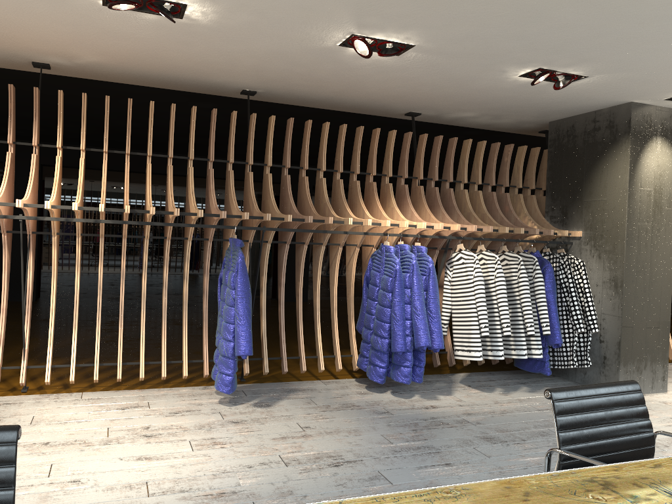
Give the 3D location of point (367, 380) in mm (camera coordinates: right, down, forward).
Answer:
(311, 1351, 5685)

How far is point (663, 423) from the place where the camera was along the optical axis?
4667mm

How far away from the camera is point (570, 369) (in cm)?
607

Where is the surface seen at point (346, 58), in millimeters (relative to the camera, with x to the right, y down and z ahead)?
(85, -1430, 4541)

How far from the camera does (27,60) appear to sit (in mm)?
4970

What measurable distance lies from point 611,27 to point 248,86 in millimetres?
3165

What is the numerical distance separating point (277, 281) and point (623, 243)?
821cm

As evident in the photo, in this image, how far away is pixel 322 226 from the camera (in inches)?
224

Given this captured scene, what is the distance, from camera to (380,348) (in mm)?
5169

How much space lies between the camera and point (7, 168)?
187 inches

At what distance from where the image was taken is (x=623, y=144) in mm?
5549

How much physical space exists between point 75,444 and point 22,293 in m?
1.43

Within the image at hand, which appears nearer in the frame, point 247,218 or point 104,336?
point 247,218

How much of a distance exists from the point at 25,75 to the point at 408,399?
499 cm

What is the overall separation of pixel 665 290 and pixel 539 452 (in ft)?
8.96

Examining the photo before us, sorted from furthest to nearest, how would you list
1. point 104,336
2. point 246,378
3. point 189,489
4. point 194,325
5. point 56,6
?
point 194,325, point 104,336, point 246,378, point 56,6, point 189,489

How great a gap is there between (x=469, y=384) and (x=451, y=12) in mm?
3561

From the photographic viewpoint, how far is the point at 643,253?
5563 millimetres

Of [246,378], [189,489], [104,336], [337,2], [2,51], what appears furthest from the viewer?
[104,336]

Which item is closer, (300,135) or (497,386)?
(497,386)

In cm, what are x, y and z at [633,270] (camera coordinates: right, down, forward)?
(282, 27, 552)

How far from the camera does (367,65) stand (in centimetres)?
469
